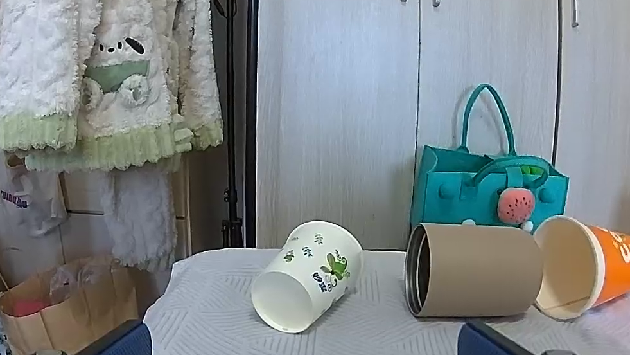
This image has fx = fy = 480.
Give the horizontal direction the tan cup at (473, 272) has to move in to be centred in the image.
Left.
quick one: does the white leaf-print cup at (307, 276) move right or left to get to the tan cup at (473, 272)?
Right.
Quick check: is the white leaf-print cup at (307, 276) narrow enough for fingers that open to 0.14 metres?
Yes.
